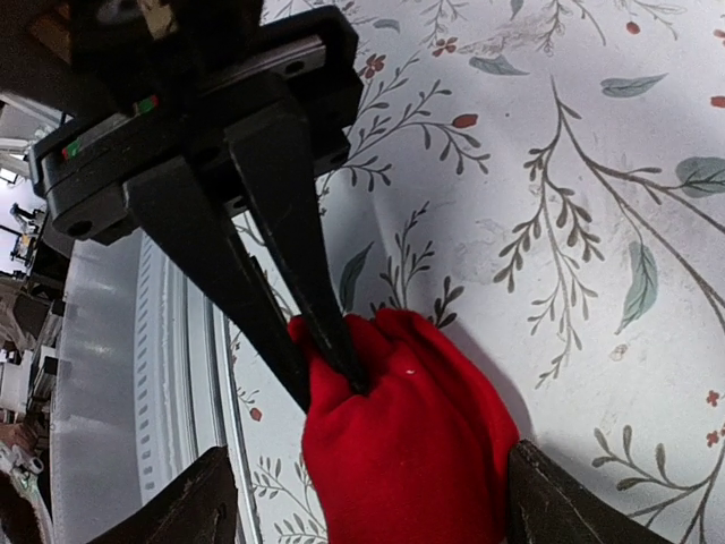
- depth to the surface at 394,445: 0.083 metres.
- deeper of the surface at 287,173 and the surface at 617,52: The surface at 617,52.
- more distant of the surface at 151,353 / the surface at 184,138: The surface at 151,353.
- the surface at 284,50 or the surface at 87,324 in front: The surface at 284,50.
